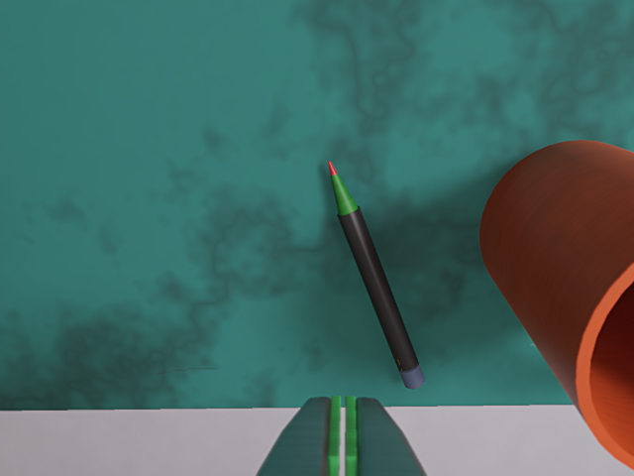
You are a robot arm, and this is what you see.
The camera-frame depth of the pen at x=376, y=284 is 8.3 inches.
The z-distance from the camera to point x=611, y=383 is 6.5 inches.
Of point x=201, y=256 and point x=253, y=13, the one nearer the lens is point x=253, y=13.
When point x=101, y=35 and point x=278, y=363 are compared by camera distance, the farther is point x=278, y=363.
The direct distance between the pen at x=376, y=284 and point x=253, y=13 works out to 4.3 inches.
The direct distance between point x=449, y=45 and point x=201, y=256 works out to 4.9 inches.
